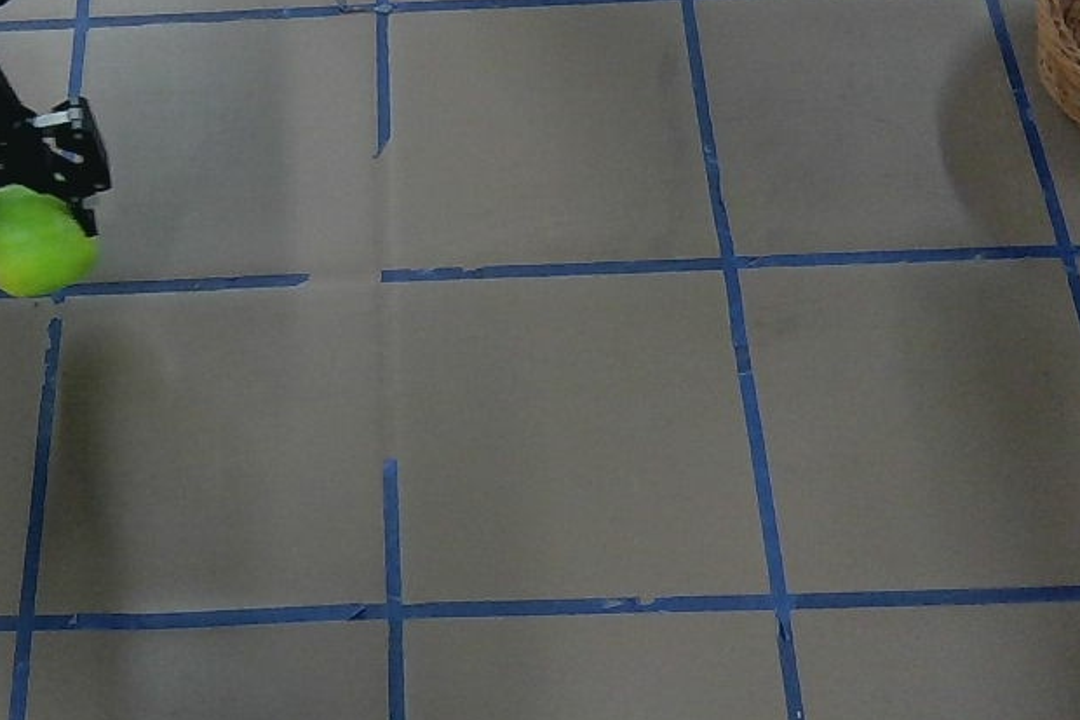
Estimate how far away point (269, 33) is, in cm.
98.3
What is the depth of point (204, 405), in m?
0.85
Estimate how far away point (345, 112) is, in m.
0.94
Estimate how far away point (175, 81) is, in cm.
96.2
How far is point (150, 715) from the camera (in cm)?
76.9
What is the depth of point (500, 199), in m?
0.90
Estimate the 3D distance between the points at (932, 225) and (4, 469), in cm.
67.9
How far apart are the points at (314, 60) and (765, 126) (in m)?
0.35
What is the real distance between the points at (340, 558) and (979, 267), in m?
0.49
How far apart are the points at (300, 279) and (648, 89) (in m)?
0.31
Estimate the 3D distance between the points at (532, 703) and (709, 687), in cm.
11.1
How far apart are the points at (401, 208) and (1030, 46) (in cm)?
49.6
